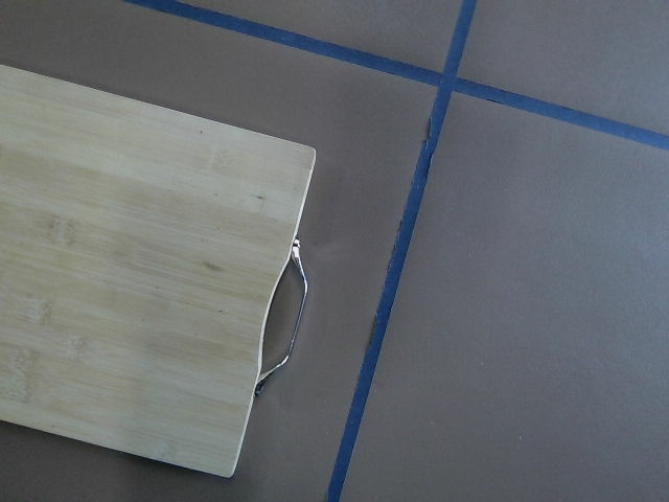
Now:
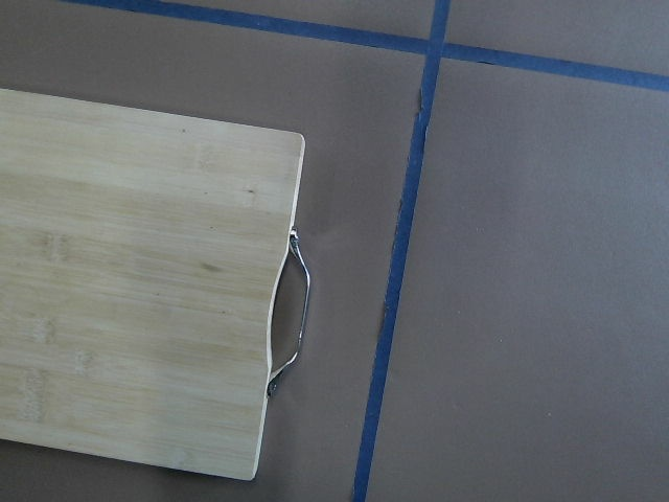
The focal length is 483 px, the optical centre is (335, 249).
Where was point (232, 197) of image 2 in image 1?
[241, 201]
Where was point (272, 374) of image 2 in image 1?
[261, 376]
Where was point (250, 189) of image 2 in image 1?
[259, 195]
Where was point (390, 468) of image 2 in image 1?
[365, 476]
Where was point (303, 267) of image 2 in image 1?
[302, 275]
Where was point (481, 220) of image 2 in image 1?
[474, 247]
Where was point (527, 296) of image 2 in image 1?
[510, 324]
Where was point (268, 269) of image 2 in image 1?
[268, 274]
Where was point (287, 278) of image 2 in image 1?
[285, 284]
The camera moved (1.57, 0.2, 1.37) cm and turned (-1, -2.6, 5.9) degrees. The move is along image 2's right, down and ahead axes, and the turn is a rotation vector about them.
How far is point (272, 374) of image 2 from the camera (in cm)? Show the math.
In image 1: (261, 376)
Lens distortion: small
Corrected for the turn = (261, 376) rotated by (1, 2.6, -5.9) degrees = (296, 372)
Disparity in x = 296 − 272 = 24 px
Pixels from centre = 296 − 335 = -39 px
Depth = (focal length × move right − pixels from centre × move ahead) / disparity = (483 × 1.57 − (-39) × 1.37) / 24 = (758.31 − (-53.43)) / 24 = 811.74 / 24 = 33.8 cm
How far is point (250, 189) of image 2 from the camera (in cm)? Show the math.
In image 1: (259, 195)
Lens distortion: small
Corrected for the turn = (259, 195) rotated by (1, 2.6, -5.9) degrees = (276, 194)
Disparity in x = 276 − 250 = 26 px
Pixels from centre = 276 − 335 = -59 px
Depth = (focal length × move right − pixels from centre × move ahead) / disparity = (483 × 1.57 − (-59) × 1.37) / 26 = (758.31 − (-80.83)) / 26 = 839.14 / 26 = 32.3 cm
